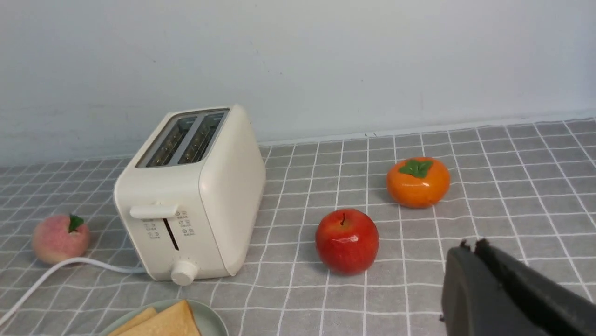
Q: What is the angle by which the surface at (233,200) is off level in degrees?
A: 89°.
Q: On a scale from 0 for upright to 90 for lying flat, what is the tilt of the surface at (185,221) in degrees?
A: 6°.
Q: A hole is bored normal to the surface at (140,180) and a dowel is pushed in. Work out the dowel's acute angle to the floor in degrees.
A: 80°.
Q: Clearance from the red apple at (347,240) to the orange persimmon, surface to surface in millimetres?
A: 98 mm.
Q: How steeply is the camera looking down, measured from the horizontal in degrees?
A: 32°.
